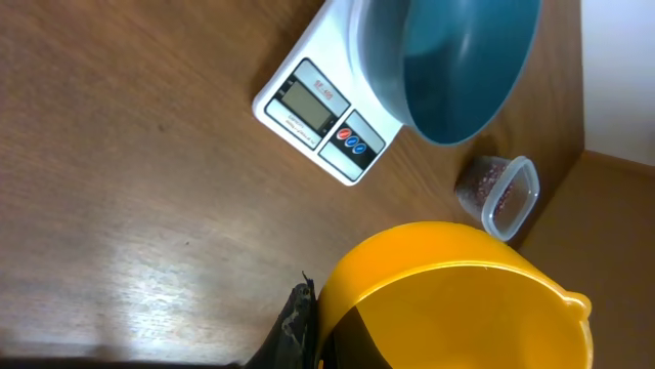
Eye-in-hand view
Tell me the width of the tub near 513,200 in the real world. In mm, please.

Approximately 114 millimeters.

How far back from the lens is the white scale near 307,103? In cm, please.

Approximately 28.4 centimeters.

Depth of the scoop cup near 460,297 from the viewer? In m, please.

Approximately 0.093 meters.

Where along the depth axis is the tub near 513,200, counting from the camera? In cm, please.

Approximately 59.1 centimeters.

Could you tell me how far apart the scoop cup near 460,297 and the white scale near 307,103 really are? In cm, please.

Approximately 22.3 centimeters.

